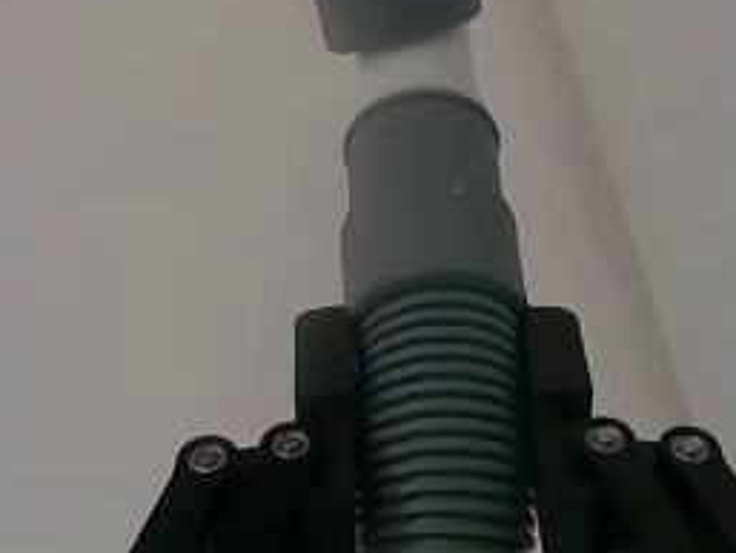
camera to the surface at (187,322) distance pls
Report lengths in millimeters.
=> 446
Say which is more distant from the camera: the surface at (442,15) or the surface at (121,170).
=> surface at (121,170)
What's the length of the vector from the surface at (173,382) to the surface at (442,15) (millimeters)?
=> 303
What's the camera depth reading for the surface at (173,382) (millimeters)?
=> 440
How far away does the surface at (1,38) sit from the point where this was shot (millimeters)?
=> 461
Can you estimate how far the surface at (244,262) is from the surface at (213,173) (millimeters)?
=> 40
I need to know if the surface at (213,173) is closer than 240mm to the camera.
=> no
